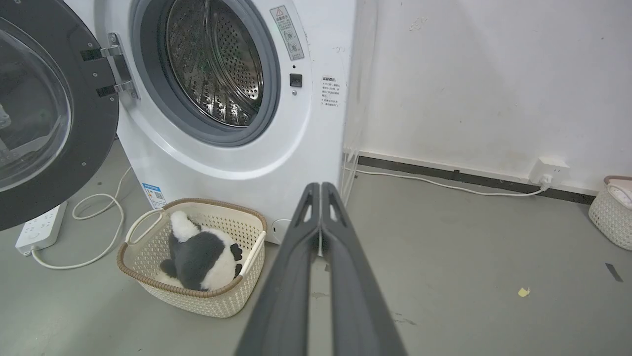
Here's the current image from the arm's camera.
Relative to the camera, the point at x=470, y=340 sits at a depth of 0.518 metres.
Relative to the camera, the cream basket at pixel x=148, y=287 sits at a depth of 0.480 metres.
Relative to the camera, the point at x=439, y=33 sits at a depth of 0.729 metres.
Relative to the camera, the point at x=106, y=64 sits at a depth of 0.486 metres.
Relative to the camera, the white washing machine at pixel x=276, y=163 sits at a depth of 0.524 metres.
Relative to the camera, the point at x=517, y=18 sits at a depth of 0.655 metres.
